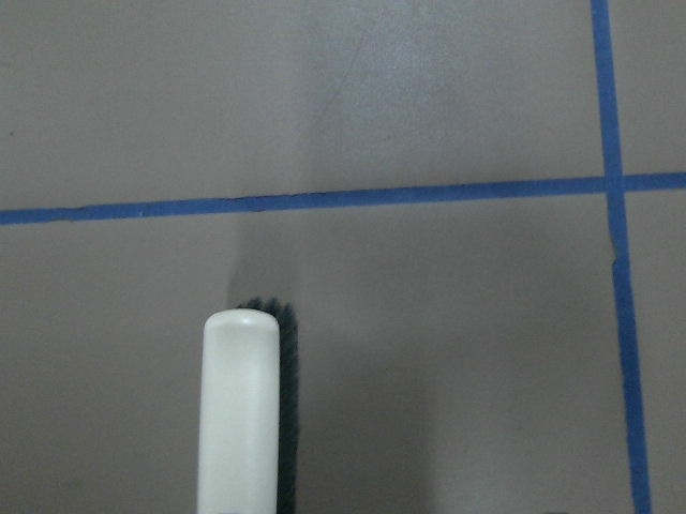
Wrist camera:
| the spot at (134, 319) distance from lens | 31.2 cm |
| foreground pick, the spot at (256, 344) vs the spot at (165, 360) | the spot at (256, 344) |
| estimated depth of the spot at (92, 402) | 31.1 cm |
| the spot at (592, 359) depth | 28.0 cm |
